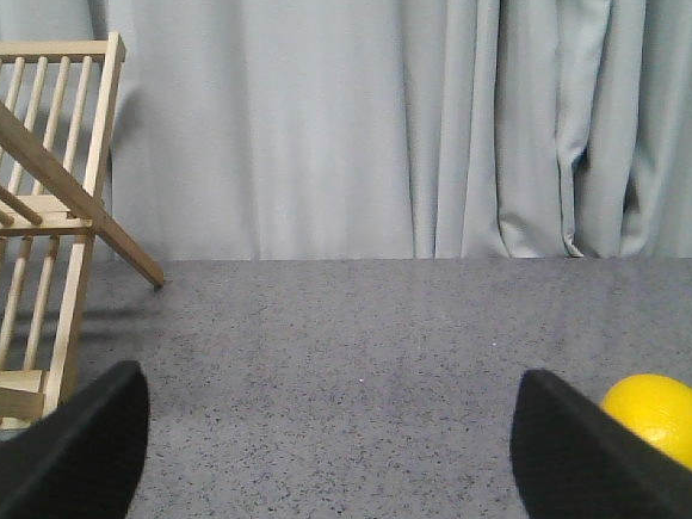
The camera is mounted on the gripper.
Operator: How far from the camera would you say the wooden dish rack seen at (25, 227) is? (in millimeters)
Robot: It's 466 millimeters away.
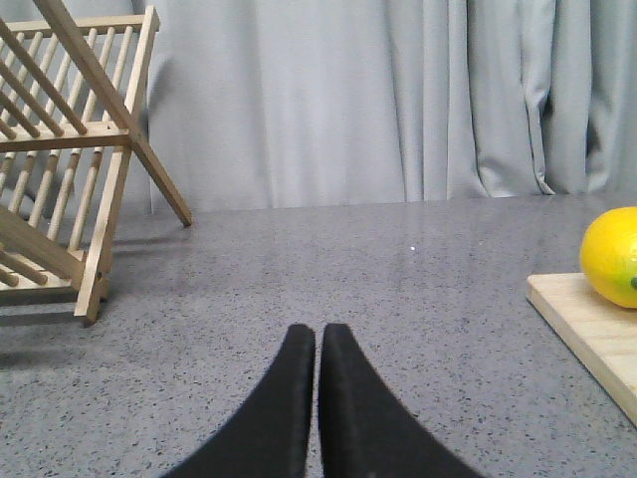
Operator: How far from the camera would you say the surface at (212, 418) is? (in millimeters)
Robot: It's 279 millimeters away.
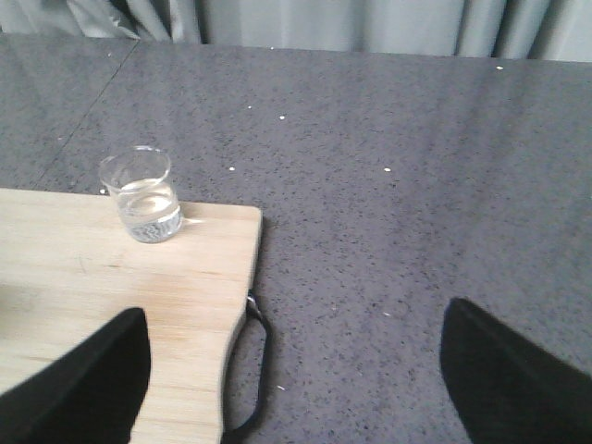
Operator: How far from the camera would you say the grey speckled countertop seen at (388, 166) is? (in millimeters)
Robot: It's 452 millimeters away.
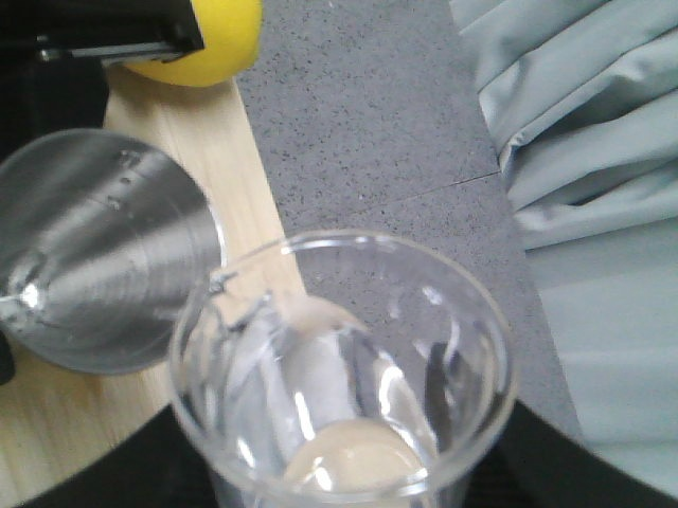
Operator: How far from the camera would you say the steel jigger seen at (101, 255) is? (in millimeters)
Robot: It's 112 millimeters away.
